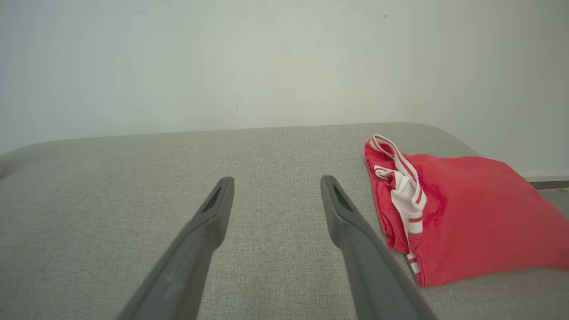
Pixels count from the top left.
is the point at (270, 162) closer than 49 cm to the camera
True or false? True
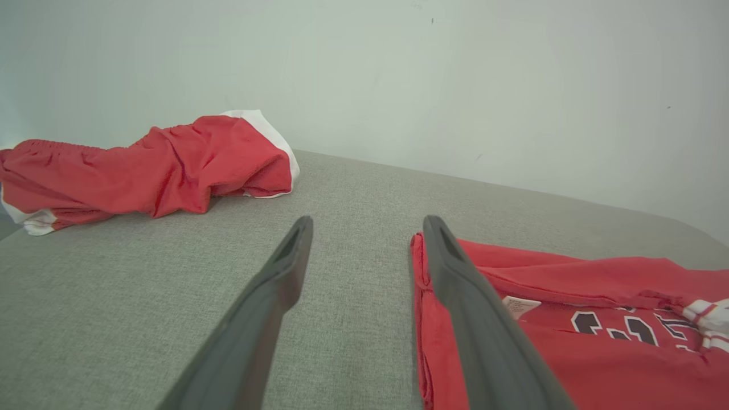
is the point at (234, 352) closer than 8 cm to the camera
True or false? True
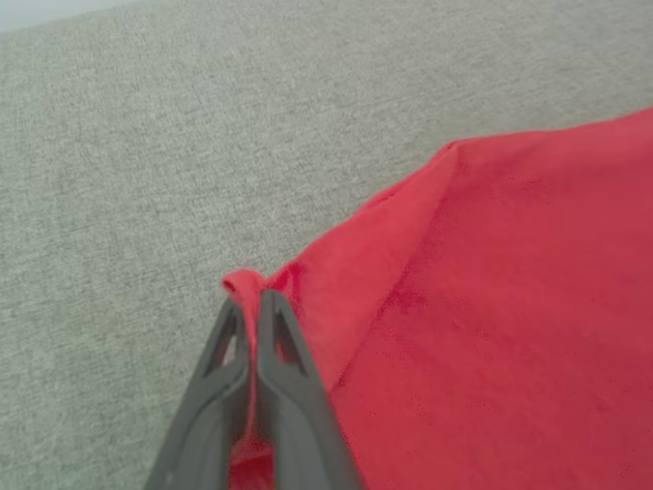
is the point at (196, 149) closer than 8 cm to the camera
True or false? False
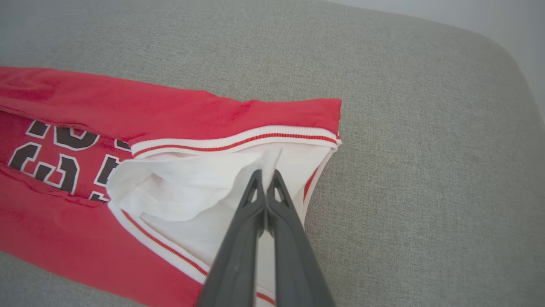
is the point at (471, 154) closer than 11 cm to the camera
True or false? False
